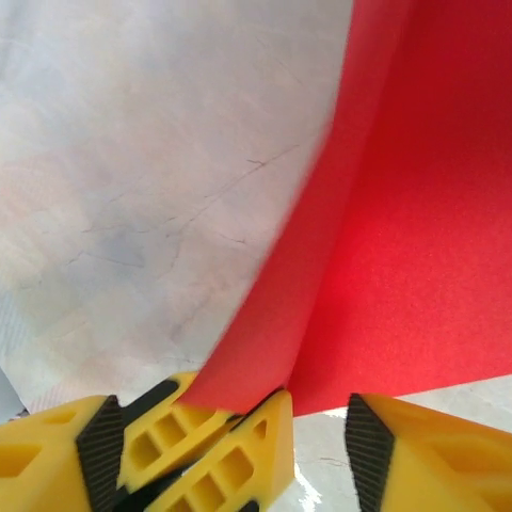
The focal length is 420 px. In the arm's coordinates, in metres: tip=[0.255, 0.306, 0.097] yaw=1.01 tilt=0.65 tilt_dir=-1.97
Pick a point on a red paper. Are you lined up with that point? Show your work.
Red paper: at (417, 272)
Spot straight below the gripper: (369, 257)
Error right in the image ≈ 0.016 m
Error up in the image ≈ -0.001 m
Image right, in the arm's axes = (cos(yaw), sin(yaw)) = (cos(1.01), sin(1.01)) = (0.532, 0.847)
Image up, in the arm's axes = (-sin(yaw), cos(yaw)) = (-0.847, 0.532)
Move = error right × image right + error up × image up = 0.016 × (0.532, 0.847) + (-0.001) × (-0.847, 0.532) = (0.009, 0.013) m
New position = tip + move = (0.255, 0.306) + (0.009, 0.013) = (0.264, 0.319) m
Distance to move = √(0.009² + 0.013²) = 0.016 m
Lined up (within 0.02 m)? 0.016 < 0.02, so yes
